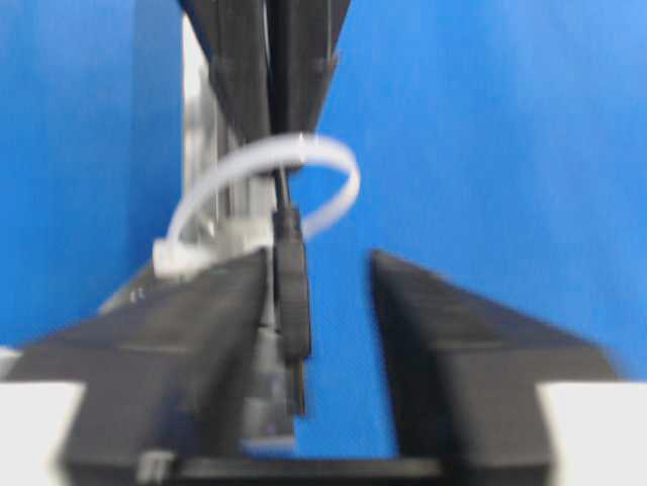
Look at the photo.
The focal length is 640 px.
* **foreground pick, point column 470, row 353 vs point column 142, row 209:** point column 470, row 353
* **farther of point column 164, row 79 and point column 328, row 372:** point column 164, row 79
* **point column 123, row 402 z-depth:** 67mm
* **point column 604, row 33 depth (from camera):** 251mm
